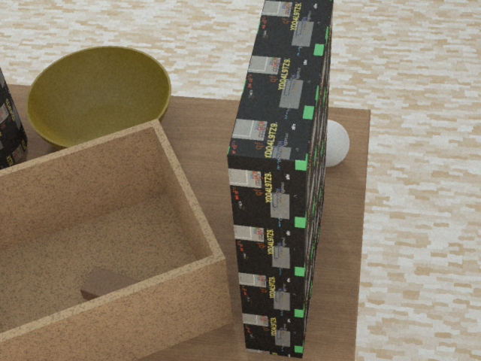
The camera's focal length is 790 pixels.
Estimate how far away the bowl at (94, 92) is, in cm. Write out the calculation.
Actual span ≈ 18.1 cm
Edges: (25, 112), (167, 73)
Span in pixels = √((167 - 25)² + (112 - 73)²) = 147 px
Distance = focal length × actual span / span in pixels = 790 × 18.1 / 147 = 97.3 cm
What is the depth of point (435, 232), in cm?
195.2
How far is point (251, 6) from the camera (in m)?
2.544
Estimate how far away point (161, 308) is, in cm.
76.4
